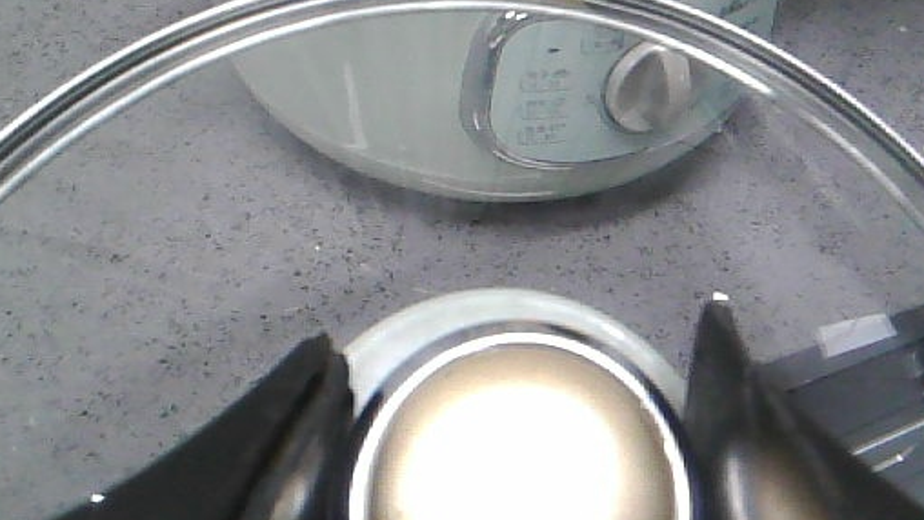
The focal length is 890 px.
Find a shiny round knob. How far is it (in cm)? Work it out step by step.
Location: (648, 84)
Opposite edges: (606, 87), (692, 87)
Size in the image = 692 - 606 = 86 px
True size ≈ 2.9 cm
Depth = focal length · true size / size in the image = 890 · 2.9 / 86 = 30.0 cm
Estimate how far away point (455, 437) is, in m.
0.103
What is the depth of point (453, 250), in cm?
35.6
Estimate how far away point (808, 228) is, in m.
0.377
